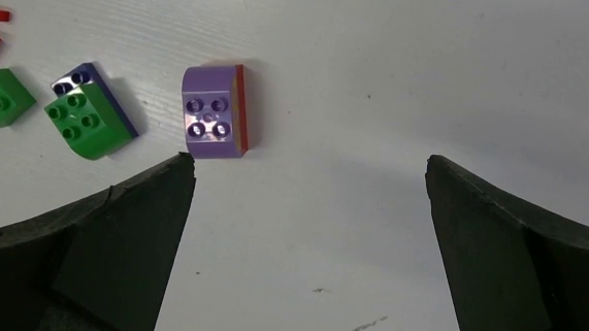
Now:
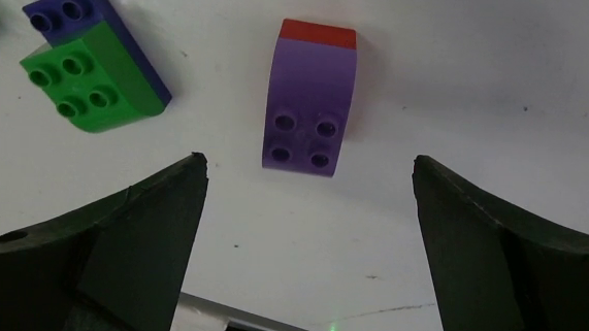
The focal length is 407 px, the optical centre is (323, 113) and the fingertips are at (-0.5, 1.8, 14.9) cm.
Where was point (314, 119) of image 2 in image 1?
[209, 100]
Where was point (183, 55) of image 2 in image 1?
[144, 103]
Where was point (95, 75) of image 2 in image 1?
[86, 107]
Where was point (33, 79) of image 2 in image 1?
[50, 115]
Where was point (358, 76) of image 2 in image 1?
[247, 92]
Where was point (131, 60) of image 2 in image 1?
[111, 106]
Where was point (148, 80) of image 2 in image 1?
[121, 119]
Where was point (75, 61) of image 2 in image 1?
[75, 98]
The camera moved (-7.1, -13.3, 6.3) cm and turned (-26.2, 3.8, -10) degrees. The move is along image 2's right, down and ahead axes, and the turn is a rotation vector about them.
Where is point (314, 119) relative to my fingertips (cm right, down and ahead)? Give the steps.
Same point in image 1: (209, 100)
Lens distortion: small
Corrected for the turn = (209, 100) rotated by (26.2, -3.8, 10) degrees = (183, -133)
Shift in y = -133 - 119 = -252 px
Pixels from centre = -133 - 113 = -246 px
Depth = (focal length · move down - pixels from centre · move ahead) / shift = (407 · (-13.3) - (-246) · 6.3) / (-252) = (-5413.1 - (-1549.8)) / (-252) = -3863.3 / (-252) = 15.3 cm
Right of the camera = (x - centre x) · depth / focal length = (314 - 323) · 15.3 / 407 = -0.3 cm
Down from the camera = (y - centre y) · depth / focal length = (119 - 113) · 15.3 / 407 = 0.2 cm
Offset = (right, down, depth) - fingertips = (-0.3, 0.2, 15.3) - (-0.5, 1.8, 14.9) = (0.2, -1.6, 0.4) cm
Would the fingertips close on that exact spot? maybe
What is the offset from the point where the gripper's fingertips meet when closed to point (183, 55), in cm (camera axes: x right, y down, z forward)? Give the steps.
Same point in image 1: (144, 103)
Lens distortion: small
Corrected for the turn = (144, 103) rotated by (26.2, -3.8, 10) degrees = (104, -146)
Shift in y = -146 - 55 = -201 px
Pixels from centre = -146 - 113 = -259 px
Depth = (focal length · move down - pixels from centre · move ahead) / shift = (407 · (-13.3) - (-259) · 6.3) / (-201) = (-5413.1 - (-1631.7)) / (-201) = -3781.4 / (-201) = 18.8 cm
Right of the camera = (x - centre x) · depth / focal length = (183 - 323) · 18.8 / 407 = -6.5 cm
Down from the camera = (y - centre y) · depth / focal length = (55 - 113) · 18.8 / 407 = -2.7 cm
Offset = (right, down, depth) - fingertips = (-6.5, -2.7, 18.8) - (-0.5, 1.8, 14.9) = (-6.0, -4.5, 3.9) cm
Would the fingertips close on that exact spot? no
